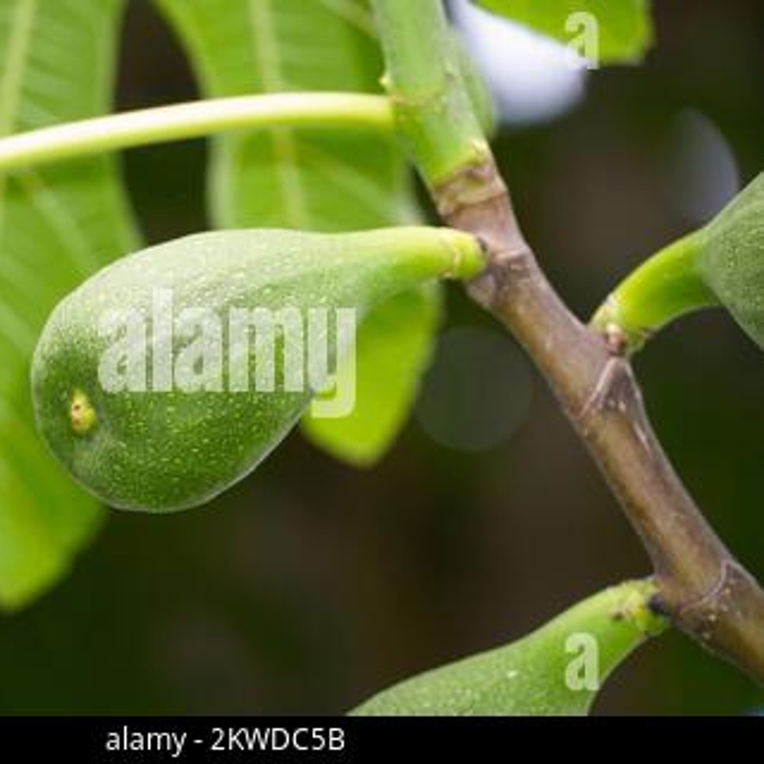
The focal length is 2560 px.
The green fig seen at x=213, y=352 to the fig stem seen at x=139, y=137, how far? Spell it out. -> Fifty-one millimetres
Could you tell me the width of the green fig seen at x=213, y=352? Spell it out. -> Thirty millimetres
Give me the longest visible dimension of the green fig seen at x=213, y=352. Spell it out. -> Sixty millimetres
